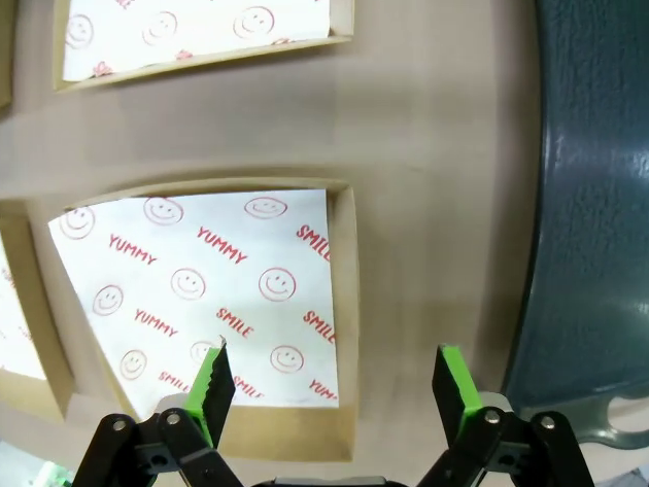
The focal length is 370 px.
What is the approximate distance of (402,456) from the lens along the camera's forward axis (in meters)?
0.214

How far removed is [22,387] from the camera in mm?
212

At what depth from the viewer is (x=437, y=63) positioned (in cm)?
14.5

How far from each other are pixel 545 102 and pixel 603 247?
8.1 cm

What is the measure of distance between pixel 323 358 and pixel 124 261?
0.373 ft

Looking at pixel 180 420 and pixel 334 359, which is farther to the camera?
pixel 334 359

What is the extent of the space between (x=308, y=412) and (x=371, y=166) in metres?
0.142

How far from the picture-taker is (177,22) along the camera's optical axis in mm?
140

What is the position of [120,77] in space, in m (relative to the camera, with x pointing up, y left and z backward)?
(0.074, 0.091, -0.137)

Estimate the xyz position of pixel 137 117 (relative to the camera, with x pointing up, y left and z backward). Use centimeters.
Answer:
(6.1, 9.1, -15.9)

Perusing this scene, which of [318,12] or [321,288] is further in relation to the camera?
[321,288]

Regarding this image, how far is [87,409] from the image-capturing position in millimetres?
222

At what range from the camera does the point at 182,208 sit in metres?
0.155

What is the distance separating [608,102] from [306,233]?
0.164m

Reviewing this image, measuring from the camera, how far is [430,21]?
13.9cm

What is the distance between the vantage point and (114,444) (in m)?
0.079

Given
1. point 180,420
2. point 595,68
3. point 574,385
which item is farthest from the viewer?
point 574,385

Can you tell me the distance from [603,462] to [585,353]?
16.2 centimetres

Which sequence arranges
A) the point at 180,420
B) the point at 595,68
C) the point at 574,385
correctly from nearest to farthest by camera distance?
the point at 180,420 < the point at 595,68 < the point at 574,385

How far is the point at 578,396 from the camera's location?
187mm

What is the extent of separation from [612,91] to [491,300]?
12.6 cm

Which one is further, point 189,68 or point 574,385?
point 574,385

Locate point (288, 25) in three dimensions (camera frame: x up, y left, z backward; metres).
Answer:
(0.093, 0.015, -0.140)
